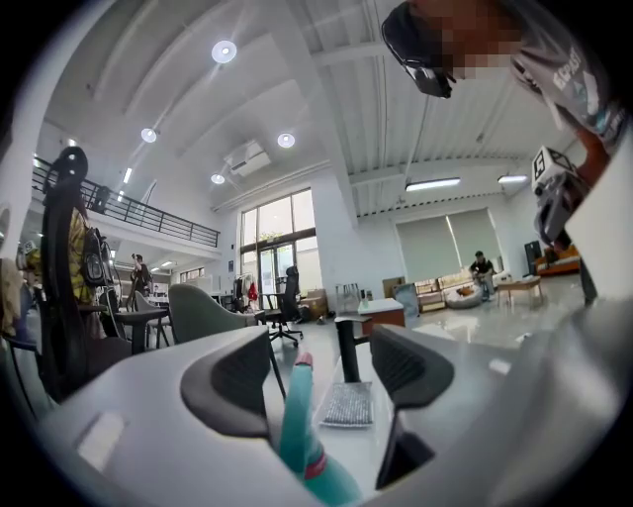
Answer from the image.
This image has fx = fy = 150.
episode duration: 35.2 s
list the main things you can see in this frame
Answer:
gripper jaws, teal bottle, office chairs, sofa, people, ceiling lights, railing
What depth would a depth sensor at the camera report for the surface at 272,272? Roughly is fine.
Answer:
5.3 m
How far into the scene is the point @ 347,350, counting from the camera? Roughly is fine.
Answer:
0.3 m
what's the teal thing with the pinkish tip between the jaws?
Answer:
looks like a bottle
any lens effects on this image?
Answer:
strong fisheye distortion, dark corners
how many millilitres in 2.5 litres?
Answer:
2500 ml
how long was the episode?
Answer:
35.2 s
